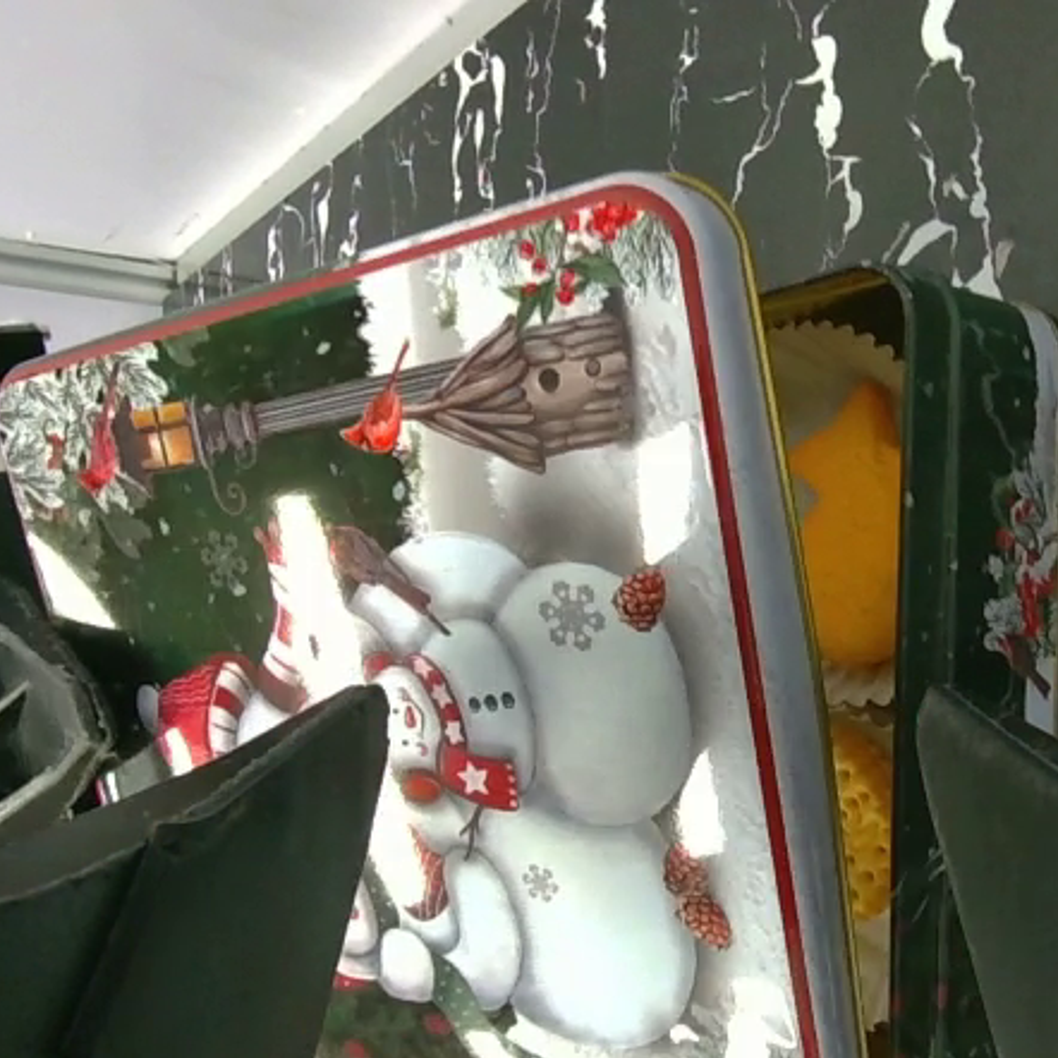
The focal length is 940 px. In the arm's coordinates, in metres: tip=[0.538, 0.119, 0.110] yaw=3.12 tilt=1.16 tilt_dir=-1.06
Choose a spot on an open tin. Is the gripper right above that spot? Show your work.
Open tin: at (975, 551)
Where the gripper would land: (649, 706)
Gap right in the picture ≈ 0.026 m
Gap up in the picture ≈ 0.026 m
Picture right, in the arm's axes = (cos(yaw), sin(yaw)) = (cos(3.12), sin(3.12)) = (-1.000, 0.022)
Picture up, in the arm's axes = (-sin(yaw), cos(yaw)) = (-0.022, -1.000)
Move = gap right · picture right + gap up · picture up = 0.026 · (-1.000, 0.022) + 0.026 · (-0.022, -1.000) = (-0.027, -0.025) m
Target = tip + move = (0.538, 0.119) + (-0.027, -0.025) = (0.511, 0.094) m
Length of the move = √((-0.027)² + (-0.025)²) = 0.037 m
Lined up (within 0.02 m)? 0.037 ≥ 0.02, so no
